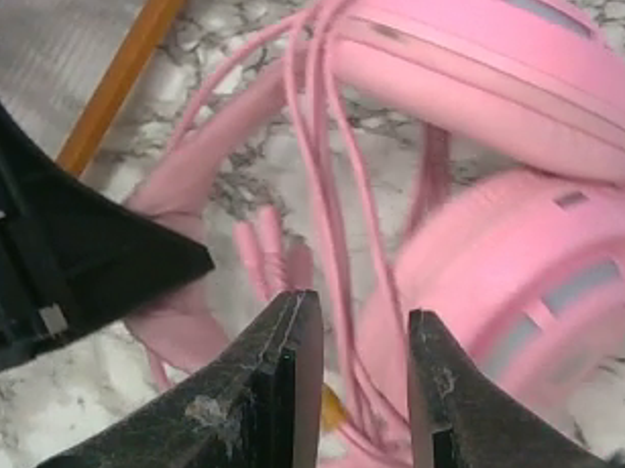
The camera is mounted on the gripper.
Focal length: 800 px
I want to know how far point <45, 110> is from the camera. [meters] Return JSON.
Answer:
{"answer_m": 0.509}
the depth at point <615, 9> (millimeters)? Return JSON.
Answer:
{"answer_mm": 319}
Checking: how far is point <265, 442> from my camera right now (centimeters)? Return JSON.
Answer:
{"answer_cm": 10.5}
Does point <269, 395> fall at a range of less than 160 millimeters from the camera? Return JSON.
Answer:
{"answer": true}
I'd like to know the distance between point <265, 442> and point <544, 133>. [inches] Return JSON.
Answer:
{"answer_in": 5.8}
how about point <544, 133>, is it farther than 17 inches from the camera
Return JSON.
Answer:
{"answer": false}
